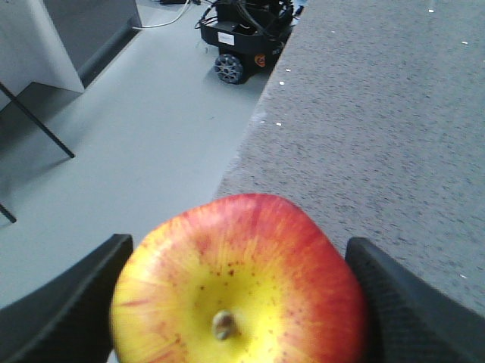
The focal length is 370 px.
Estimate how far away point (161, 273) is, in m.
0.09
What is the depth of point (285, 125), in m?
0.50
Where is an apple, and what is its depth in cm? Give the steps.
Pixel: (236, 281)
Endpoints: (119, 278), (355, 278)
Span in pixels = 355 - 119 = 236 px
True span ≈ 6.1 cm
Distance = focal length × true span / span in pixels = 370 × 6.1 / 236 = 9.6 cm
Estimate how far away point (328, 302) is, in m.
0.09
